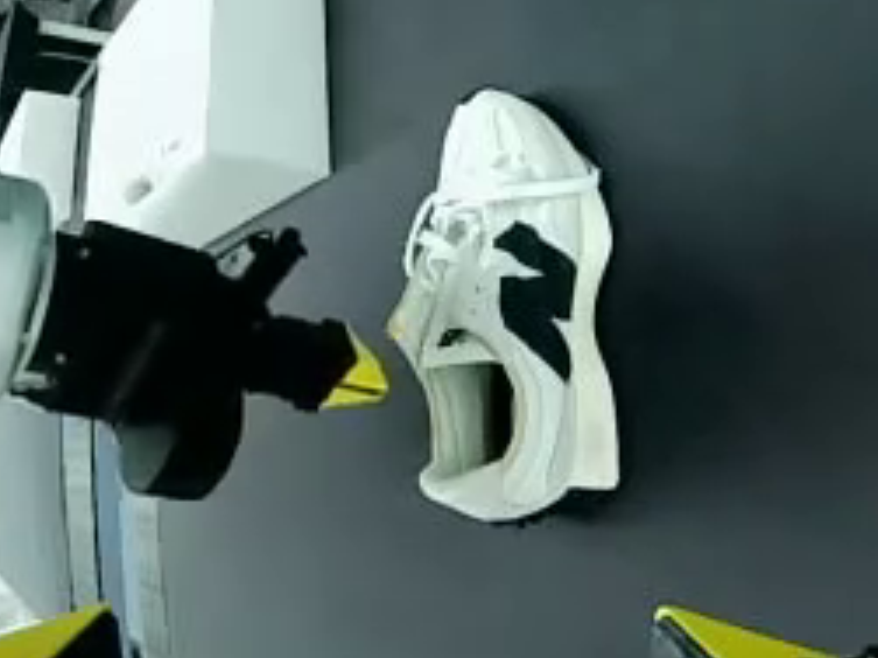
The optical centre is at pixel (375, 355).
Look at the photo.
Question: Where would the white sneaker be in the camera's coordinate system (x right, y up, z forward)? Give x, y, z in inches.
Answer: (3.0, 2.8, 17.4)

